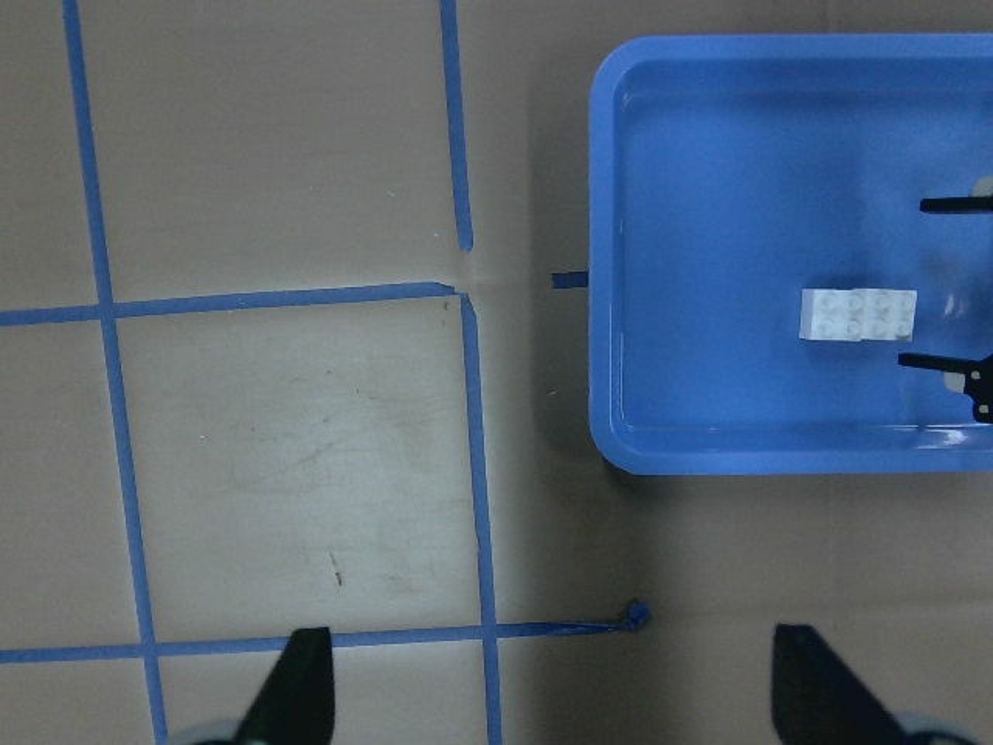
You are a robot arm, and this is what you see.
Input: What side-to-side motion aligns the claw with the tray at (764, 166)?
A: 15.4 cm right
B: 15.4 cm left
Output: A
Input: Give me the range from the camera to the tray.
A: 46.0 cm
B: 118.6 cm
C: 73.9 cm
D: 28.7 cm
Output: A
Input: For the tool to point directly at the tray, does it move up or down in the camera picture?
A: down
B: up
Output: B
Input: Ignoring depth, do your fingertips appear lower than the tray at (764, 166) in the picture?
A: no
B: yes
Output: B
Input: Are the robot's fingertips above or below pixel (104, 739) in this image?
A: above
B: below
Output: A
